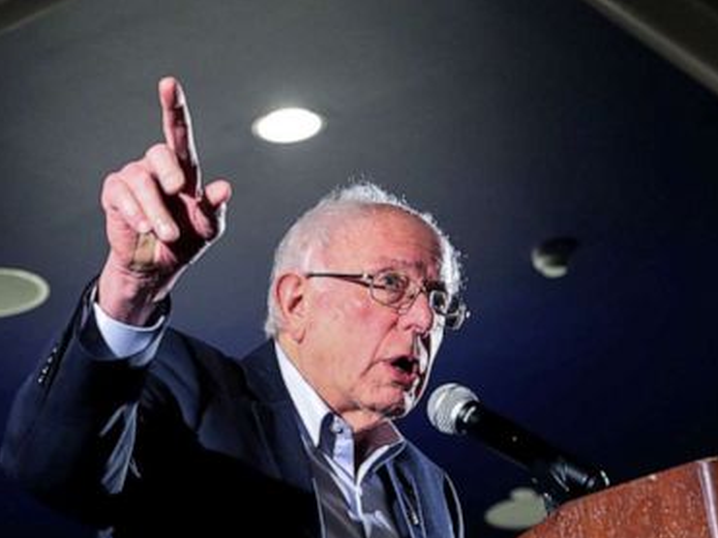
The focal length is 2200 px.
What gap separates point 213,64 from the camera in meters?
3.91

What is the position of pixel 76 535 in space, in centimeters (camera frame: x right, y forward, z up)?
(-77, 598, -73)

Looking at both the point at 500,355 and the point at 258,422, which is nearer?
the point at 258,422

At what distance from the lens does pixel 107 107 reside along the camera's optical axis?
4004 mm

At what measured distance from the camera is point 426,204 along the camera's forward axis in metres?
4.48

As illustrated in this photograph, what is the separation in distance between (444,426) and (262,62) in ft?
7.68

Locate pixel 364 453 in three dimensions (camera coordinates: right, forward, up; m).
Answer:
(0.01, 2.07, -0.17)

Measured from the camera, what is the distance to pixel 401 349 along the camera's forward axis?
82.7 inches

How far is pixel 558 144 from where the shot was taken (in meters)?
4.29

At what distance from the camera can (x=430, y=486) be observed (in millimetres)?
2119

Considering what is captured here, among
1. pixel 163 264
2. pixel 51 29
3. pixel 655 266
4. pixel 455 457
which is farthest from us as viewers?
pixel 455 457

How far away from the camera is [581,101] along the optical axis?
4.14 metres

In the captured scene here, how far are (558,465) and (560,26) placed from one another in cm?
252

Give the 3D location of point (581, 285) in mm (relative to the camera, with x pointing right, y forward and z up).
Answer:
(494, 4914, -37)

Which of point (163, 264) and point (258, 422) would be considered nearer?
point (163, 264)

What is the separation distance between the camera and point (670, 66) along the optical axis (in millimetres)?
4030

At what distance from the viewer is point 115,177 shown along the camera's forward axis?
1530mm

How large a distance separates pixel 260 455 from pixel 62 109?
2174 millimetres

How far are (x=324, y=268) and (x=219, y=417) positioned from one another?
316 mm

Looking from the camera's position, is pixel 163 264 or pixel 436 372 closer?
pixel 163 264

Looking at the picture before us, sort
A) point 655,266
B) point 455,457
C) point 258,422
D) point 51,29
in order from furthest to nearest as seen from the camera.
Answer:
point 455,457
point 655,266
point 51,29
point 258,422

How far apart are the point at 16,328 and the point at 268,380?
283 centimetres

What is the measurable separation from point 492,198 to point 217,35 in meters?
0.87
